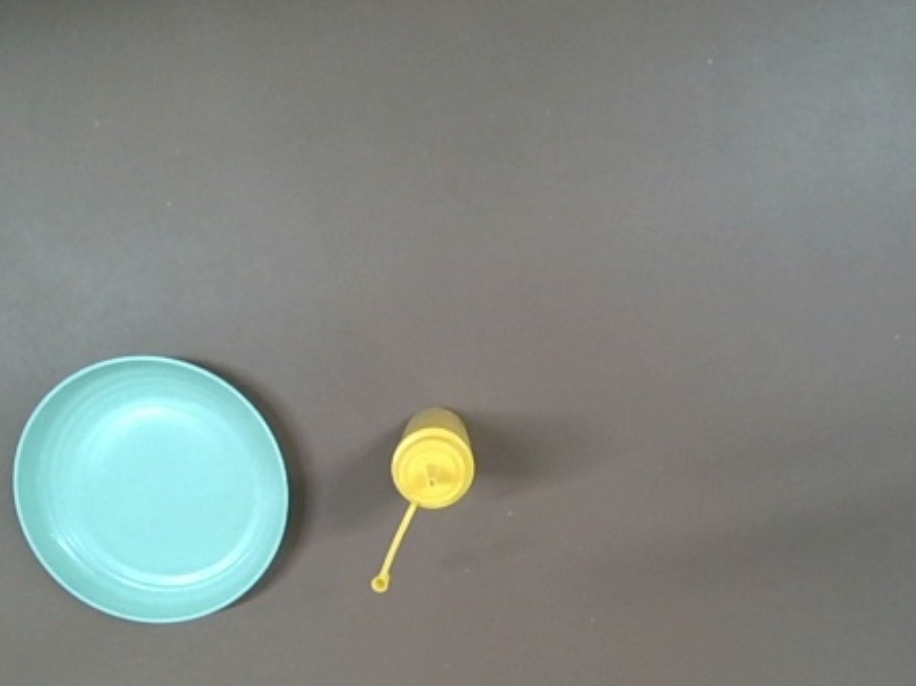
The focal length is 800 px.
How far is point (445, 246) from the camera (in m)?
0.577
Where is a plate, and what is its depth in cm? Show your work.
Location: (149, 468)
Edge pixels: (52, 390), (250, 588)
Size in the image = √((250 − 52)² + (588 − 390)²) = 280 px
Actual size ≈ 20.0 cm
Distance from the camera = focal length × actual size / size in the image = 800 × 20.0 / 280 = 57.1 cm
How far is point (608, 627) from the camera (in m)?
0.632
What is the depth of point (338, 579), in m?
0.619
